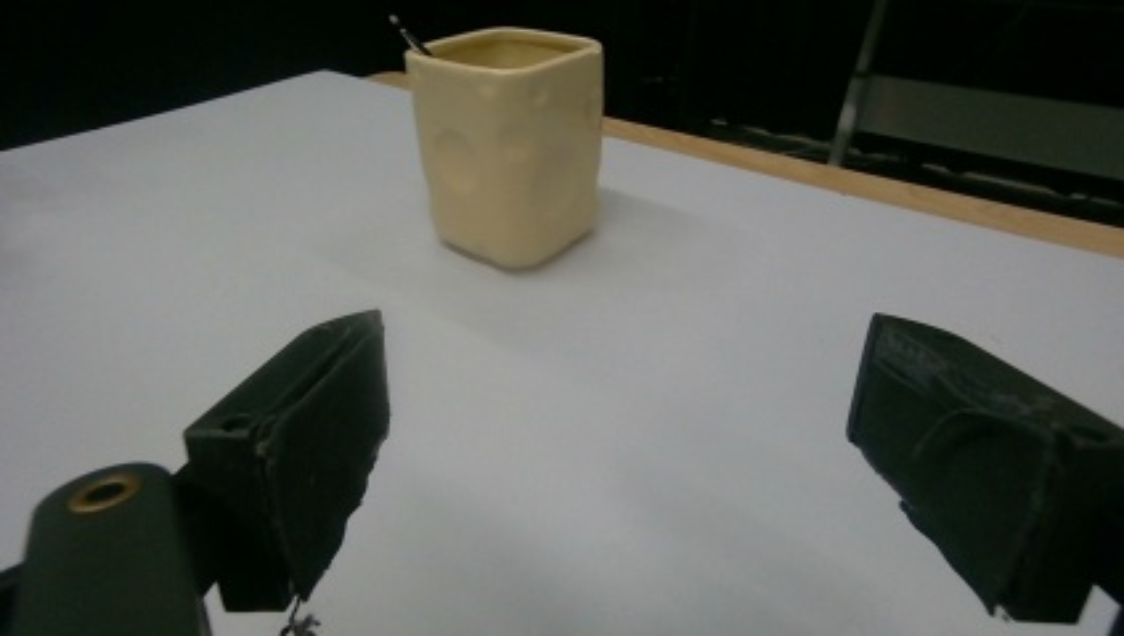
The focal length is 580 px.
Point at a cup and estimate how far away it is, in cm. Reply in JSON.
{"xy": [510, 86], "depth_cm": 26.1}
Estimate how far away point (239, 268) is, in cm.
33.6
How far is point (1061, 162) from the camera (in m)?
1.361
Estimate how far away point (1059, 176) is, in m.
1.437
